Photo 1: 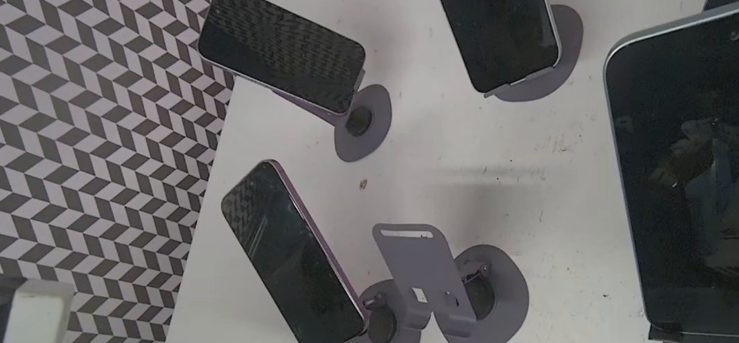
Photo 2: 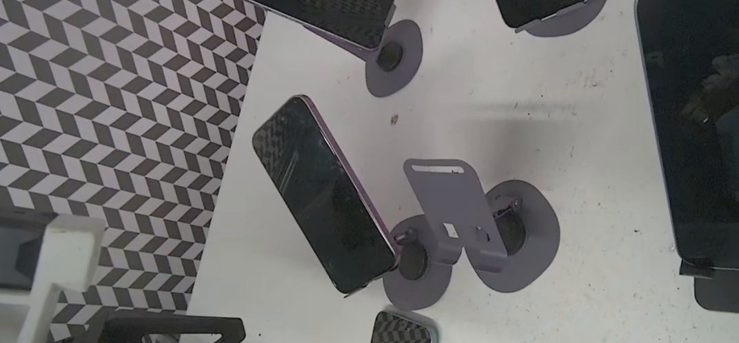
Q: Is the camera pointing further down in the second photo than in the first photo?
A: yes
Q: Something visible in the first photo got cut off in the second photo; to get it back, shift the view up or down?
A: up
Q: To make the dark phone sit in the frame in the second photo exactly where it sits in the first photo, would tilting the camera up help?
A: yes
